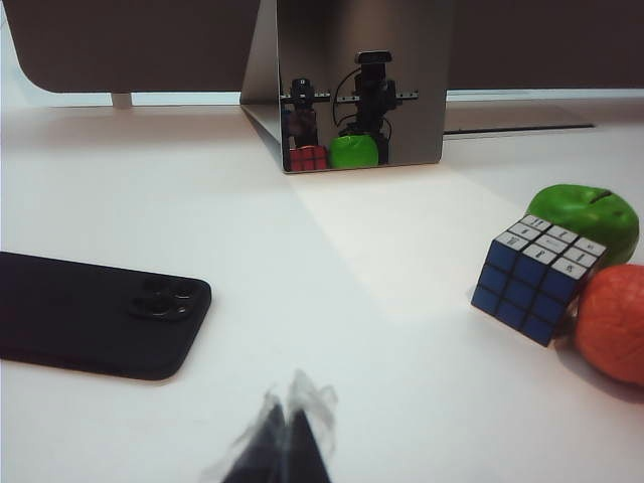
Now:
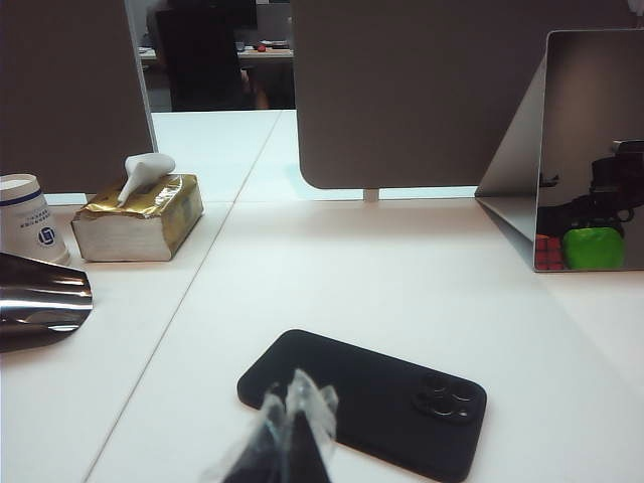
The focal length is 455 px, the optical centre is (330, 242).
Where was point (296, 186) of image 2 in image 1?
[25, 90]
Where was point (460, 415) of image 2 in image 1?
[179, 312]
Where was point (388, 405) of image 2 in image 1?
[99, 315]
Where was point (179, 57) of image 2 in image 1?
out of view
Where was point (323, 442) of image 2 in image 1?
[15, 367]
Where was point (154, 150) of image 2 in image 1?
out of view
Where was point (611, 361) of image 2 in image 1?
[334, 246]
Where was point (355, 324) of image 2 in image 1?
[79, 239]
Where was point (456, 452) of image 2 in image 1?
[167, 348]
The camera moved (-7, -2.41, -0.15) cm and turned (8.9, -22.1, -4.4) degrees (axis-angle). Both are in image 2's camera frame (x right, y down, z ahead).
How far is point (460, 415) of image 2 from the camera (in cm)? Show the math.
In image 1: (179, 312)
Lens distortion: small
With the camera's turn undone = (179, 312) rotated by (-8.9, 22.1, 4.4) degrees = (350, 377)
Parallax in x = 350 − 460 = -110 px
Pixels from centre = 350 − 330 = 20 px
Depth = (focal length × move right − pixels from centre × move ahead) / parallax = (455 × (-7) − 20 × (-0.15)) / (-110) = (-3185 − (-3)) / (-110) = -3182 / (-110) = 28.9 cm
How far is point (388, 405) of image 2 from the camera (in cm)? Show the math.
In image 1: (99, 315)
Lens distortion: small
With the camera's turn undone = (99, 315) rotated by (-8.9, 22.1, 4.4) degrees = (281, 368)
Parallax in x = 281 − 388 = -107 px
Pixels from centre = 281 − 330 = -49 px
Depth = (focal length × move right − pixels from centre × move ahead) / parallax = (455 × (-7) − (-49) × (-0.15)) / (-107) = (-3185 − 7.35) / (-107) = -3192.35 / (-107) = 29.8 cm
